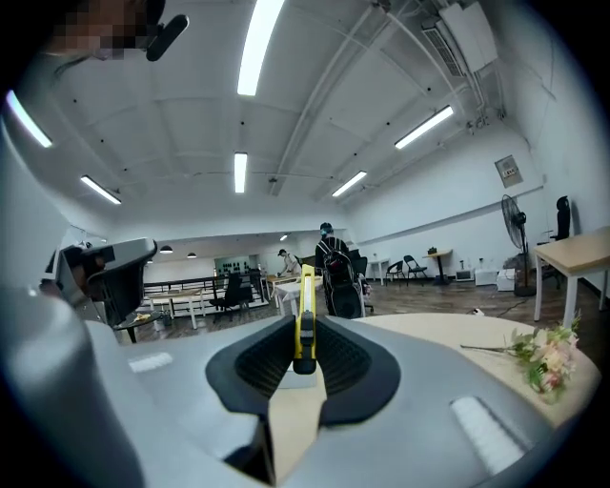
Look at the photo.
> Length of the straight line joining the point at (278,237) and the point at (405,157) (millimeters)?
about 5564 millimeters
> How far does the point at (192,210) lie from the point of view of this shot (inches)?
about 135.7 inches
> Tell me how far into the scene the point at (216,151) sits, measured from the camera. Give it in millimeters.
about 2571 millimeters
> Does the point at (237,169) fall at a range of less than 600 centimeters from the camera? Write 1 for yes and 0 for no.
1
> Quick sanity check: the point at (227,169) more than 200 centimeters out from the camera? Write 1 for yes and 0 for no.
1
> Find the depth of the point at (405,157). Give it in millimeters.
about 3202 millimeters
